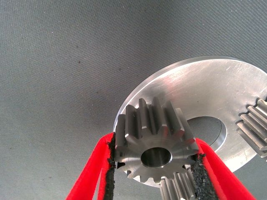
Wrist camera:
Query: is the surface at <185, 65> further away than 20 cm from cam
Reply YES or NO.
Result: NO
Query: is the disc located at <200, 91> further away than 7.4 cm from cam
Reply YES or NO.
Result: YES
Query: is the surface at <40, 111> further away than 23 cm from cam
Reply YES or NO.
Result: NO
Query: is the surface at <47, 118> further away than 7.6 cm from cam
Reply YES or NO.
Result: YES
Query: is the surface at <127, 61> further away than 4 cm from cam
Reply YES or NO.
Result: YES
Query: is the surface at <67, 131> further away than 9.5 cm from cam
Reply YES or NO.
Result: YES
